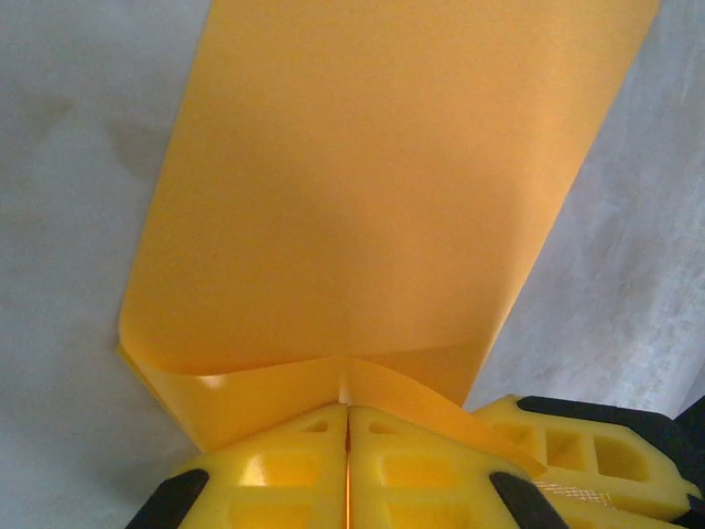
<question>Could you figure out which of the point at <34, 130> and the point at <389, 174> is farther away?</question>
<answer>point at <389, 174></answer>
<question>Identify whichever of the point at <350, 454> and the point at <604, 149> lies farther from the camera.</question>
<answer>point at <604, 149></answer>
<question>The point at <573, 395> vs the point at <687, 42>, which is nearer the lens?</question>
<answer>point at <687, 42></answer>
<question>how far away is the point at <238, 333> from the camera in this shot
Answer in millimeters. Leave out the unit.</question>
<answer>69</answer>
<question>Could you work out the distance between the point at <34, 130> and the point at <604, 149>? Answer in millimeters. Leave out the unit.</question>
<answer>145</answer>
<question>how far between the point at <687, 42> and the point at <389, 174>
Answer in millimeters. Leave out the unit.</question>
<answer>142</answer>
